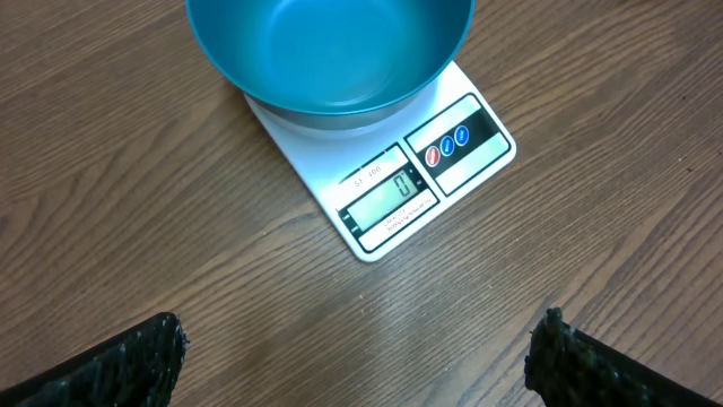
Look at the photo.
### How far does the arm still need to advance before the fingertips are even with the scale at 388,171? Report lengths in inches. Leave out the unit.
7.3

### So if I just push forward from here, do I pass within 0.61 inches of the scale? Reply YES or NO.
NO

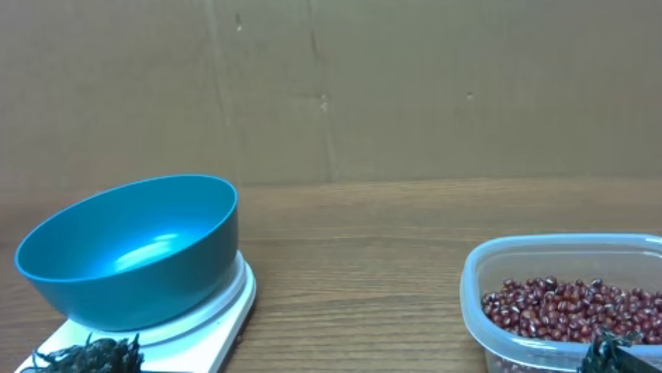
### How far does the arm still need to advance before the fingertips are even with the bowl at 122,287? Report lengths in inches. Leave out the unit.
6.9

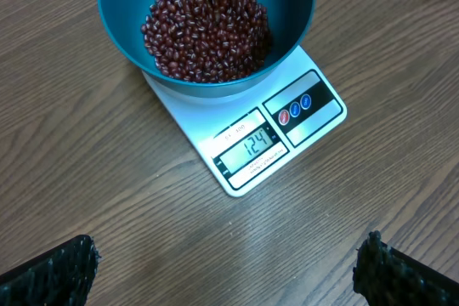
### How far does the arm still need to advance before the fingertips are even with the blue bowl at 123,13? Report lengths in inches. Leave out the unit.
7.6

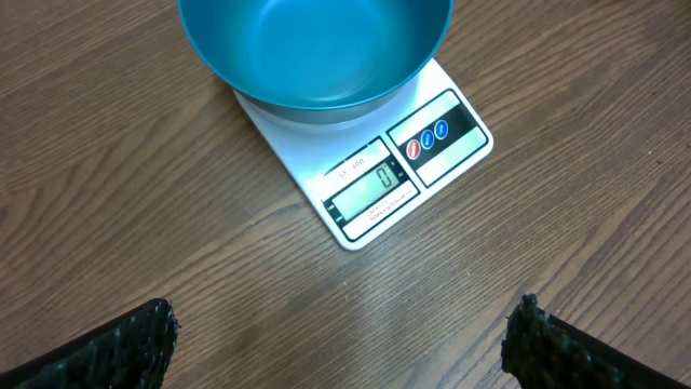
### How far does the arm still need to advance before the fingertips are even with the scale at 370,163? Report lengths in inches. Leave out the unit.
7.3

